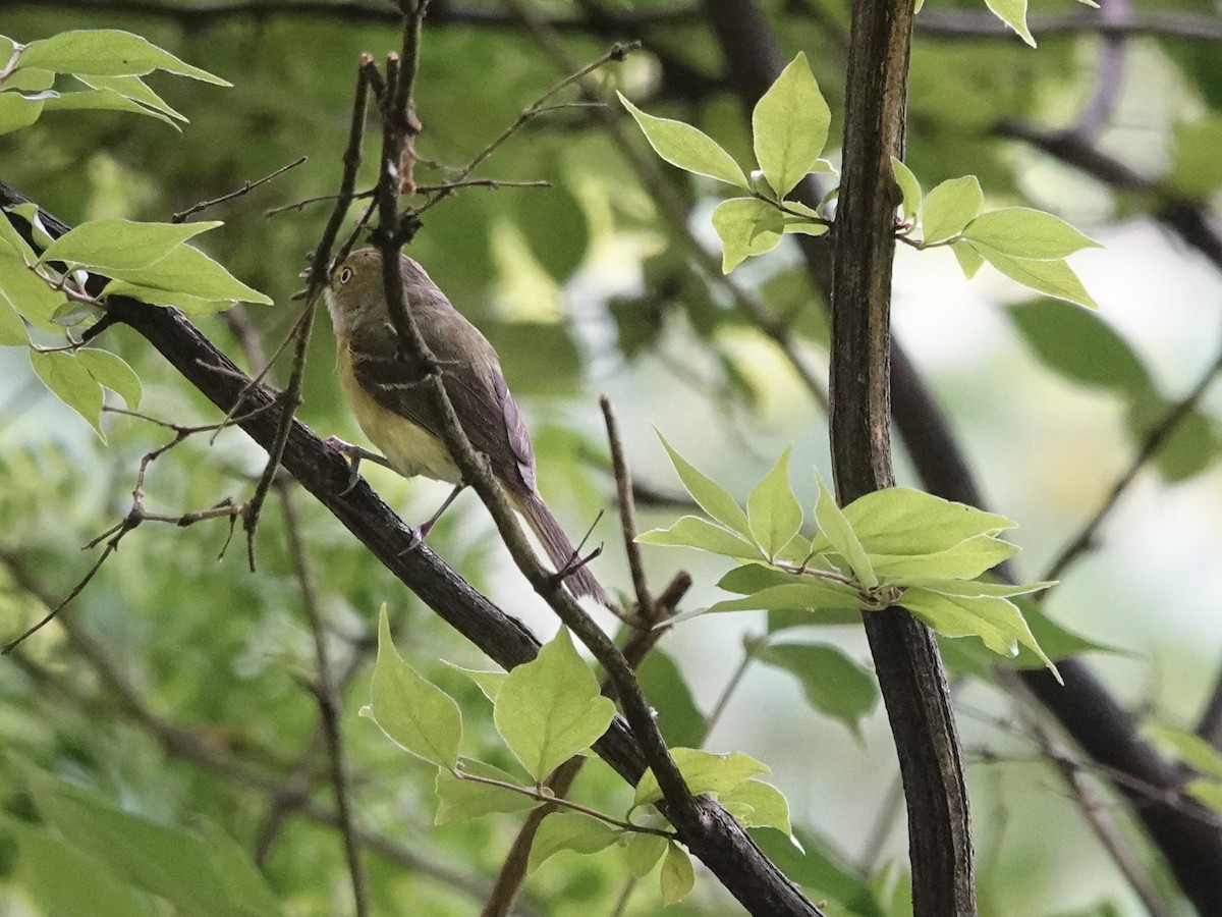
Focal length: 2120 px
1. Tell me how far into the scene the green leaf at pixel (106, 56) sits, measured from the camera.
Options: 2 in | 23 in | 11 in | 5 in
23 in
